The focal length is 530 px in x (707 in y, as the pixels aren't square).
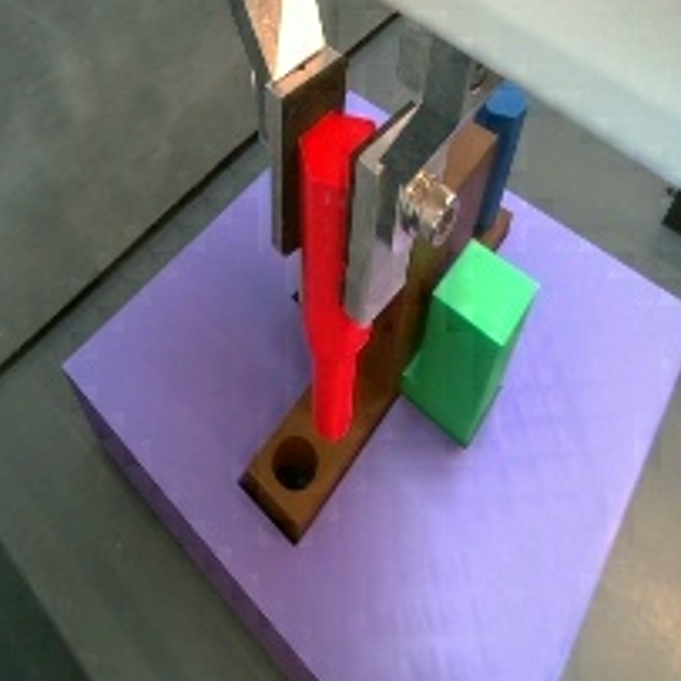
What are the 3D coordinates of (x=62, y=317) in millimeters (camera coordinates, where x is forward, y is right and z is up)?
(329, -181, 12)

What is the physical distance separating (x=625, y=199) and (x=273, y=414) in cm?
31.2

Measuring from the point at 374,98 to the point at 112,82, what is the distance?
0.214 meters

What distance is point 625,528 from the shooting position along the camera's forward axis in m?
0.281

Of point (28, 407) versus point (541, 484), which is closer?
point (541, 484)

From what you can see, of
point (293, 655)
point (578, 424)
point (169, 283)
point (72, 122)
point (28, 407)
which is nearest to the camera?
point (293, 655)

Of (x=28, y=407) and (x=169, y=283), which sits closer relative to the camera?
(x=169, y=283)

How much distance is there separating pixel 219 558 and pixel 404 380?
10.0 cm

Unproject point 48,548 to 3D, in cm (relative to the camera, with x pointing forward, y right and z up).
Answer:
(25.7, -15.1, -8.1)

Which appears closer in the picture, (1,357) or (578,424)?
(578,424)

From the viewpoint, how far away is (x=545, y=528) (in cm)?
22.1

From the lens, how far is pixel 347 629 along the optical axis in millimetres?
197

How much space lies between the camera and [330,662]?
7.53 inches

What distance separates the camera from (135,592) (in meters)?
0.249

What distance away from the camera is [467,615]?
7.97 inches

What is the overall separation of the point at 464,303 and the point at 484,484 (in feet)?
0.209

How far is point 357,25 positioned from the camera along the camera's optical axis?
0.484 metres

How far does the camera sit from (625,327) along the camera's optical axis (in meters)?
0.275

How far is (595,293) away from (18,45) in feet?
1.153

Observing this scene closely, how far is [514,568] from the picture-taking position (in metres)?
0.212

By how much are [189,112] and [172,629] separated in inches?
10.62

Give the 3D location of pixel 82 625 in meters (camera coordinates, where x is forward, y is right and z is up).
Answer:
(0.241, -0.125, -0.103)

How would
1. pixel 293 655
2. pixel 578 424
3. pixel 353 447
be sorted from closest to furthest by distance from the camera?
pixel 293 655
pixel 353 447
pixel 578 424
